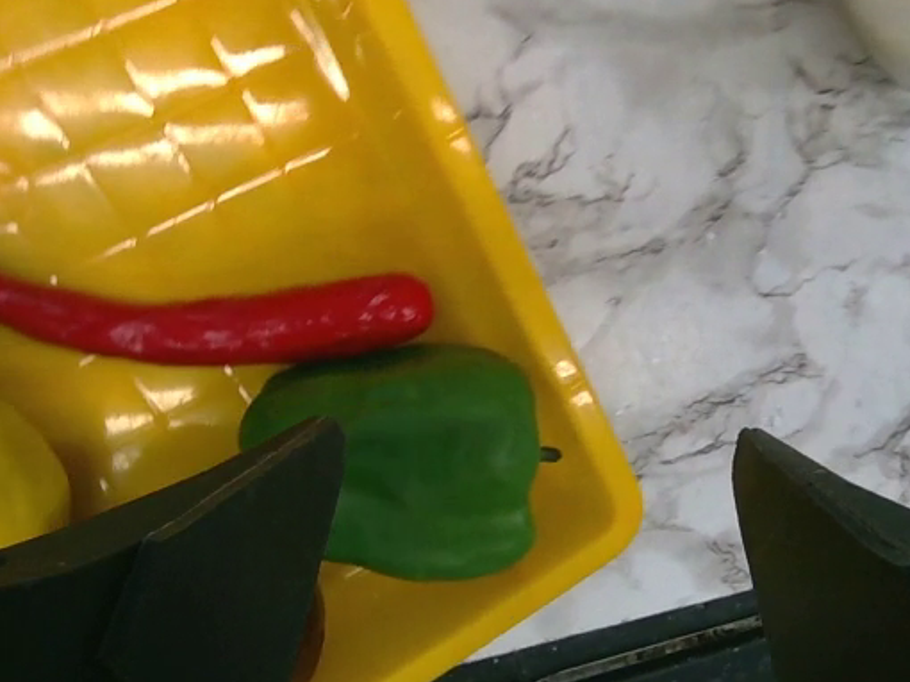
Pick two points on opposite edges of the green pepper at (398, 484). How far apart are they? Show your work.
True span ~ 6.9 cm
Edges: (376, 353), (414, 579)
Span in pixels = sqrt((414 - 376)**2 + (579 - 353)**2) = 229 px
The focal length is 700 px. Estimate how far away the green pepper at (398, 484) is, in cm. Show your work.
Depth = focal length * true span / span in pixels = 700 * 6.9 / 229 = 21.1 cm
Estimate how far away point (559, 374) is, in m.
0.22
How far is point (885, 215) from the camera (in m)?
0.33
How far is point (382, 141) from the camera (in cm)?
23.5
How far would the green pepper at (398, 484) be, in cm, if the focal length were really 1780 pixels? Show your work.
Depth = focal length * true span / span in pixels = 1780 * 6.9 / 229 = 53.6 cm
